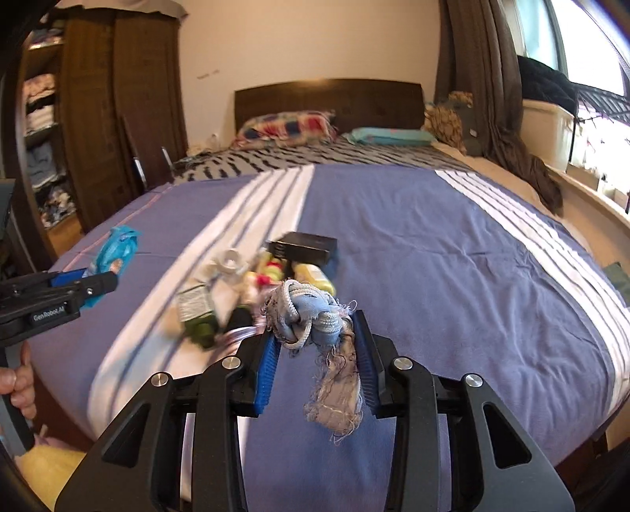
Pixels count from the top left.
estimated 3D distance, the surface at column 486, row 148 to the surface at column 384, row 111 - 0.82 m
sensor-to-surface at column 486, row 148 distance - 1.04 m
camera range to the surface at column 290, row 104 - 1.58 m
